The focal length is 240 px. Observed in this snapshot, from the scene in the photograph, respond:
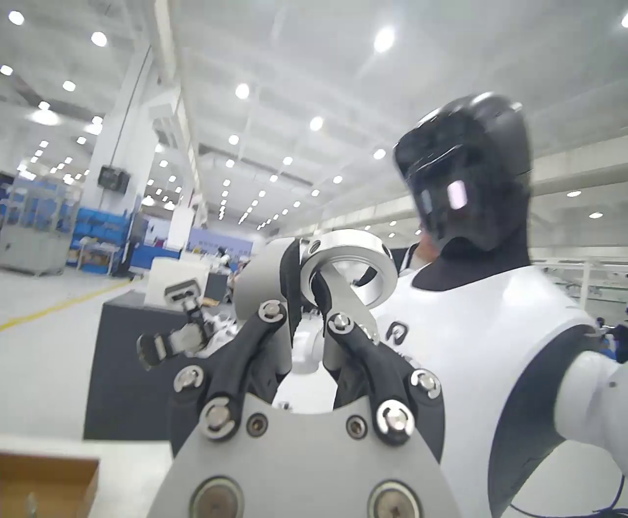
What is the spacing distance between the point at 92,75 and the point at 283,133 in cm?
534.3

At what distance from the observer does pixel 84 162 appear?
629.7cm

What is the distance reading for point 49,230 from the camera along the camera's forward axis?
4.255 m

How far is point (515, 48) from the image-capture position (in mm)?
3708

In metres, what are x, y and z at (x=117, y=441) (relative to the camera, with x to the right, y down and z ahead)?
(-0.895, 0.854, 1.030)

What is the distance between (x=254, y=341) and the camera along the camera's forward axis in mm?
83

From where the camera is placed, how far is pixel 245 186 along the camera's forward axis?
8955 millimetres

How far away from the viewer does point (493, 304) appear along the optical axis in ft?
0.896

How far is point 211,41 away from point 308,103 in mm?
2589

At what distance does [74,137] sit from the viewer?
6116mm

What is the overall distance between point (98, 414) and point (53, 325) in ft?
8.202

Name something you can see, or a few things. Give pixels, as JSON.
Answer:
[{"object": "metal ring", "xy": [382, 289]}]

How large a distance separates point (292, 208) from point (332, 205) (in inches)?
65.40

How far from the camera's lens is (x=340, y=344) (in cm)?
8.5

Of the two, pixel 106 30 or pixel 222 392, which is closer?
pixel 222 392

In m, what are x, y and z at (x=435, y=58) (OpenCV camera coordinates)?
(2.557, -4.013, 4.309)

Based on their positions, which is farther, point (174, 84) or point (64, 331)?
point (174, 84)

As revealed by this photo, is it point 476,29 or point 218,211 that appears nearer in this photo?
point 476,29
